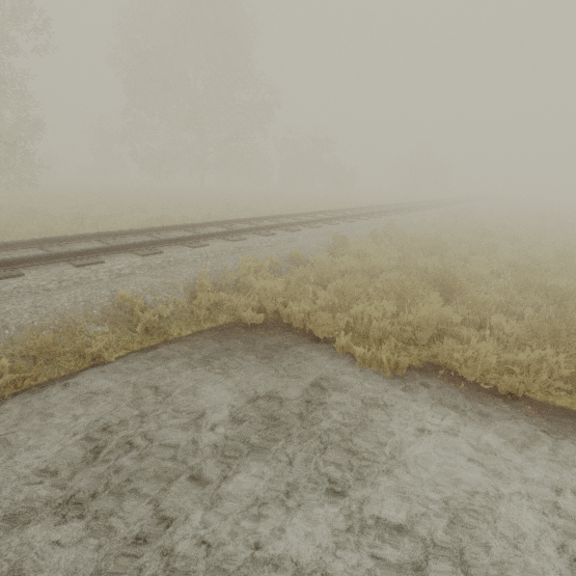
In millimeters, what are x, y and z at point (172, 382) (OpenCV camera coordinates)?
(-1434, 1179, 4220)

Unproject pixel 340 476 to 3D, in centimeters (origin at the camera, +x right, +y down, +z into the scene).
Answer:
(49, 173, 306)

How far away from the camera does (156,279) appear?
20.0 ft

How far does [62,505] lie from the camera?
274 centimetres

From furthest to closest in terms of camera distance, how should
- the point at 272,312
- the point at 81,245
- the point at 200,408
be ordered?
the point at 81,245
the point at 272,312
the point at 200,408

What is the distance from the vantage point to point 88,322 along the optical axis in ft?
15.9

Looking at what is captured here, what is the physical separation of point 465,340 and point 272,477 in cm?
370

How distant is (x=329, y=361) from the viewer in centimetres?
475

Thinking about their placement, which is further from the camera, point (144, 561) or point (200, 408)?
point (200, 408)

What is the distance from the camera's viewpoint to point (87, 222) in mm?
12445

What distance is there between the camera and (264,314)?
6087 mm

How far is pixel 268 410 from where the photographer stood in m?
3.81

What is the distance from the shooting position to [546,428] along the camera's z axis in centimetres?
361

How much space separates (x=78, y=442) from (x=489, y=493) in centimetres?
387

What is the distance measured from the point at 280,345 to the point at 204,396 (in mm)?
1491

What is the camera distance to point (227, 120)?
2946 centimetres

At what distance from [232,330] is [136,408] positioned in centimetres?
199

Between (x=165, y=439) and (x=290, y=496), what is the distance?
138cm

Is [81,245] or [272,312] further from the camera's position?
[81,245]

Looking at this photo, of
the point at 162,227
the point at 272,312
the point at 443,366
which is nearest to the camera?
the point at 443,366

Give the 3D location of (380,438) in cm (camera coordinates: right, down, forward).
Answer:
(97, 158, 348)

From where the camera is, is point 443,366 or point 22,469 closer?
point 22,469
